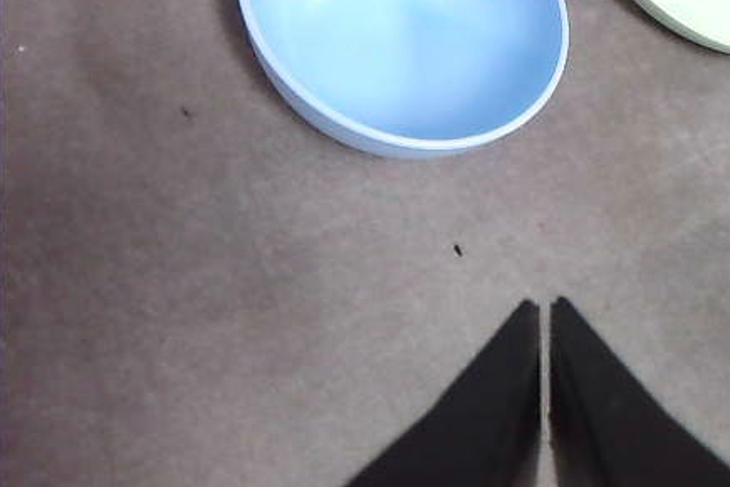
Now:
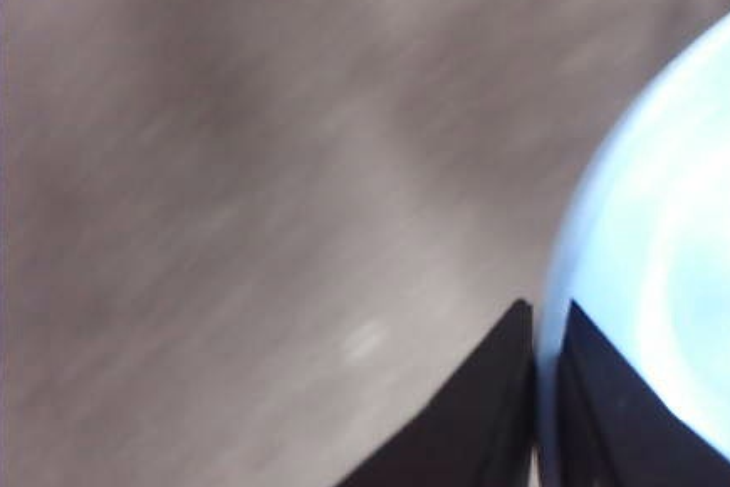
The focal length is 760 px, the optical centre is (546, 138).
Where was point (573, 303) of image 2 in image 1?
on the gripper
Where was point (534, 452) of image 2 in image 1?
on the gripper
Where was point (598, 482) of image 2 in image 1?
on the gripper
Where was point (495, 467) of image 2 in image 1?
on the gripper
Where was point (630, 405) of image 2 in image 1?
on the gripper
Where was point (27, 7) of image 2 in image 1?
out of view
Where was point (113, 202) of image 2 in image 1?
out of view
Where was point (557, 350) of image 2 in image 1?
on the gripper
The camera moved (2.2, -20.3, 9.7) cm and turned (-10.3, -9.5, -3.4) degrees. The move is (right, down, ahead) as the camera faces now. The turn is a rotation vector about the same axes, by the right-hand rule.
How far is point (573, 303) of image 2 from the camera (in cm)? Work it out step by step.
Match in image 1: it moves with the camera, so can't triangulate
Depth by eye: about 11.9 cm
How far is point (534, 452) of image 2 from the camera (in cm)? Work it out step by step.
Match in image 1: it moves with the camera, so can't triangulate
Depth by eye: about 10.8 cm
